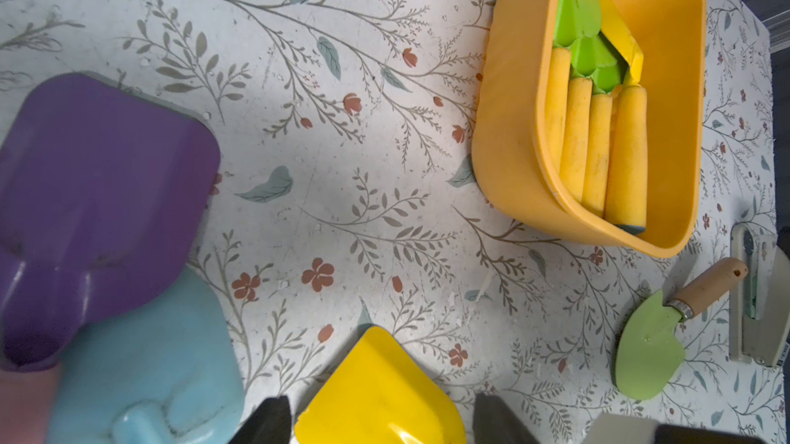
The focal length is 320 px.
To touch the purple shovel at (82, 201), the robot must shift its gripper 10.6 centimeters to the left, 4.4 centimeters up and 4.5 centimeters forward.
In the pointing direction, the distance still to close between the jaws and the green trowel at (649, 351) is 14.5 centimeters.
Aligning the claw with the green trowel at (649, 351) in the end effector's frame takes 24.1 centimeters to the right and 12.9 centimeters down.
